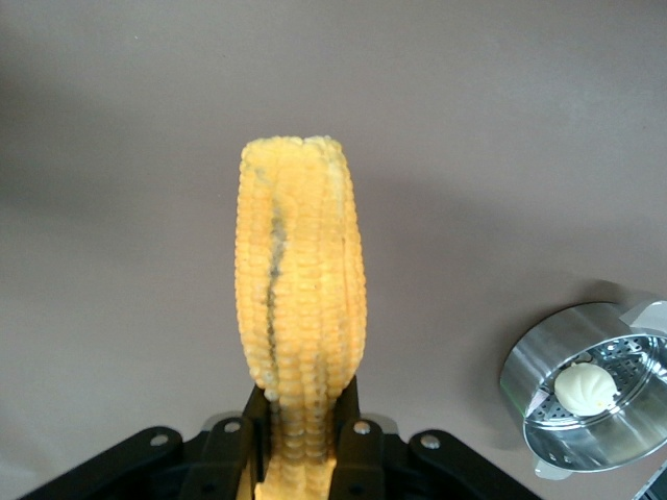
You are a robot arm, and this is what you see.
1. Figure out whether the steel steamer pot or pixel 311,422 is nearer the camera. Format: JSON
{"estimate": "pixel 311,422"}
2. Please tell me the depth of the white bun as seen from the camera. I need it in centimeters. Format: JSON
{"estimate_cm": 55.7}
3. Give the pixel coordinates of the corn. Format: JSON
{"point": [300, 302]}
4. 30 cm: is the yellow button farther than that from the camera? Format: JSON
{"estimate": null}
